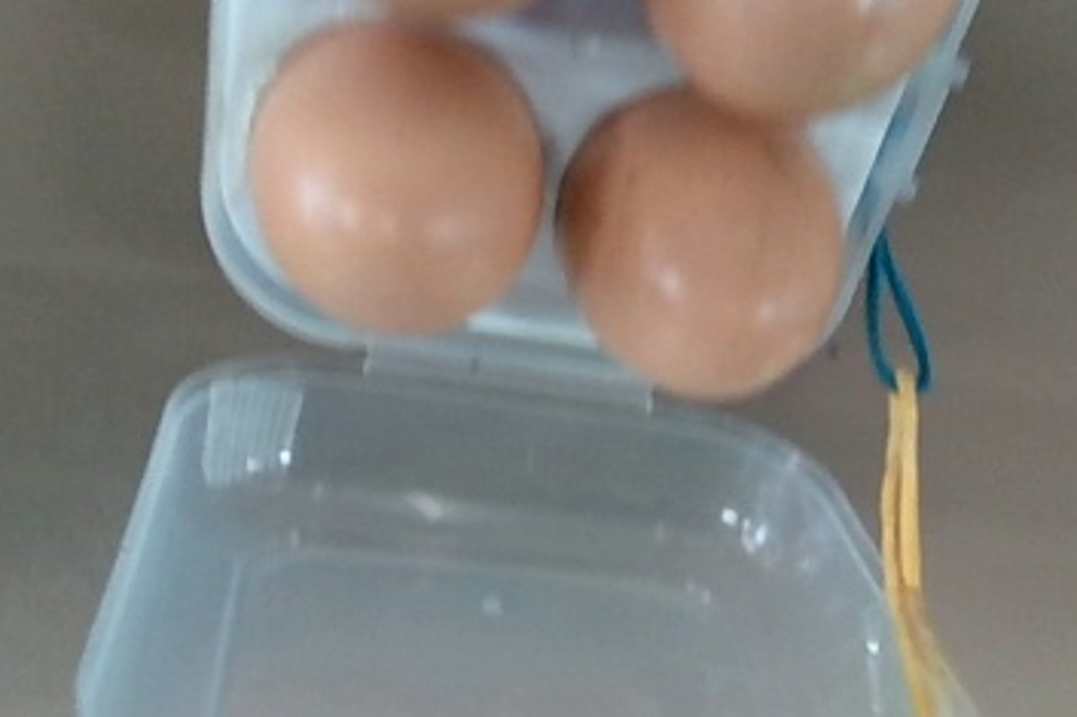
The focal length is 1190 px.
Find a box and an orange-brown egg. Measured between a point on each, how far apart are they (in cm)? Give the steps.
Box: pixel (260, 99), depth ≈ 16.5 cm
Orange-brown egg: pixel (700, 239), depth ≈ 17.0 cm
Difference across the image ≈ 6.5 cm
Depth difference = 17.0 − 16.5 = 0.5 cm
Distance = √(difference across the image² + depth difference²) = √(6.5² + 0.5²) = 6.5 cm
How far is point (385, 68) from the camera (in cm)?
15.8
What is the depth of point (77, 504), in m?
0.247
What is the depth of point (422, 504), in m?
0.208
